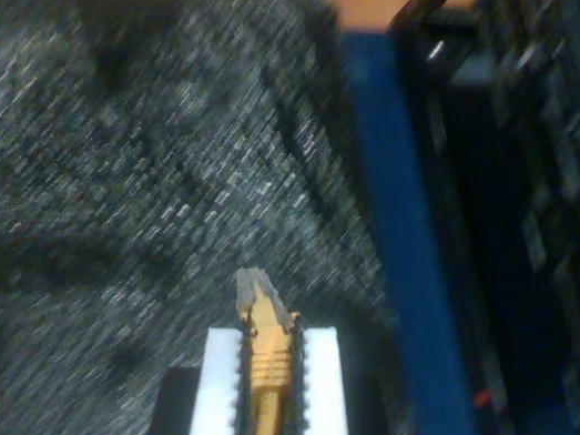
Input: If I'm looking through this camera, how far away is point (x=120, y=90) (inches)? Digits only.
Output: 19.5
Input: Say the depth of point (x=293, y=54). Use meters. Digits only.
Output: 0.551
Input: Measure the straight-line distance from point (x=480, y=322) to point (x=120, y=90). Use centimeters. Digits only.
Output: 33.5
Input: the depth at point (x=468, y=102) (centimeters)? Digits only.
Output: 54.3
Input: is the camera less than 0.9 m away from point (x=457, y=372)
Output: Yes.
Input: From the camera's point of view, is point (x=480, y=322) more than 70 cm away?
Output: No.
